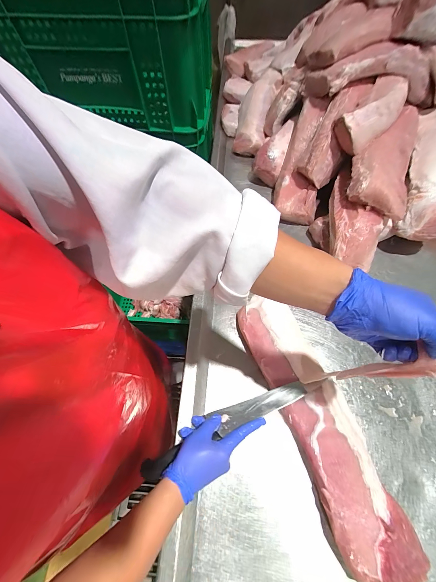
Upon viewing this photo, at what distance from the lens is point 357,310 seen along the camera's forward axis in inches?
9.73

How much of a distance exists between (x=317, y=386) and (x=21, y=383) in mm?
436

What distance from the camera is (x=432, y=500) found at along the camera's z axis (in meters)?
0.422

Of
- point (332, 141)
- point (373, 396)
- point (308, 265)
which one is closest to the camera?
point (308, 265)

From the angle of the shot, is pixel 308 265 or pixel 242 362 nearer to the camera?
pixel 308 265

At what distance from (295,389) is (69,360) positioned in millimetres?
379

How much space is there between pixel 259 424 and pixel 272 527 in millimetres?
162

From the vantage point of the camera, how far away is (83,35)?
51.3cm

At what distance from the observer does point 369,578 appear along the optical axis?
13.64 inches

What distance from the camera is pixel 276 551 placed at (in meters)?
0.386

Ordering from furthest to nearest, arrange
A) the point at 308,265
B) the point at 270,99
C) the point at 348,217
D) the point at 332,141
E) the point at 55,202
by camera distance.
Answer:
the point at 270,99 → the point at 332,141 → the point at 348,217 → the point at 308,265 → the point at 55,202

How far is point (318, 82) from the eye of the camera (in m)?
0.671

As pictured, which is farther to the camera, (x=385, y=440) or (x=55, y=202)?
(x=385, y=440)

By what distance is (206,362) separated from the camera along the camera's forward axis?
0.522m

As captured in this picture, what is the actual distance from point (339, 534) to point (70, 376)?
1.495 feet

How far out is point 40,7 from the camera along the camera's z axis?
0.490 metres

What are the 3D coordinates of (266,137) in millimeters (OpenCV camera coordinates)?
(177, -564, 900)

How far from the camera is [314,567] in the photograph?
37.4 cm

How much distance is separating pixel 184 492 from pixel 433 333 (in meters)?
0.366

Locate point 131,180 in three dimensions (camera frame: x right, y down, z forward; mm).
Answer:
(-73, -93, 205)

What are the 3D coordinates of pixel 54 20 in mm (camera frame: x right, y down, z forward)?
(-337, -557, 503)

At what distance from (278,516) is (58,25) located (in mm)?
1033

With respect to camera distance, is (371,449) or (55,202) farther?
(371,449)
